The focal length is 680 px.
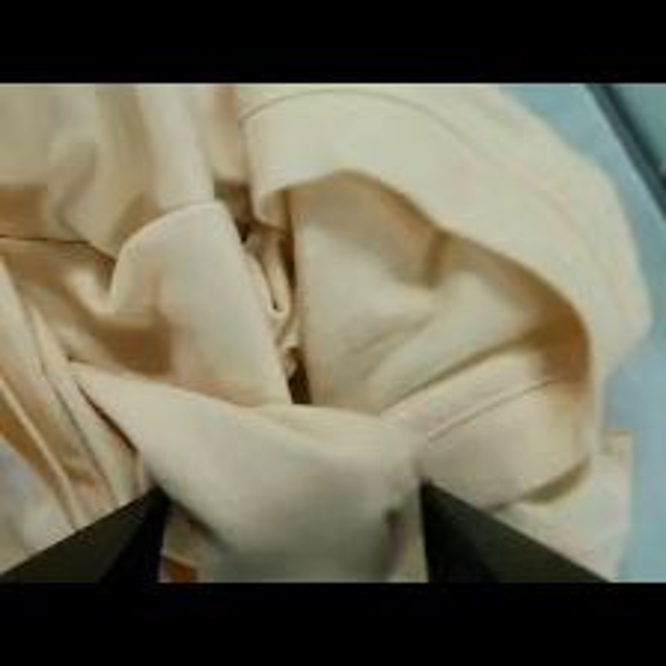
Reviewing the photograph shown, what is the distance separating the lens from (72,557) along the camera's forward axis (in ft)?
0.46

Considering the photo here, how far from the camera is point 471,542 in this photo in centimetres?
15.7

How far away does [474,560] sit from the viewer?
15.5cm

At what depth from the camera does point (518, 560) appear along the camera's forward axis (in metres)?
0.14

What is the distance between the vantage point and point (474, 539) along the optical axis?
15.7cm

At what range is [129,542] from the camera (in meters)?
0.16
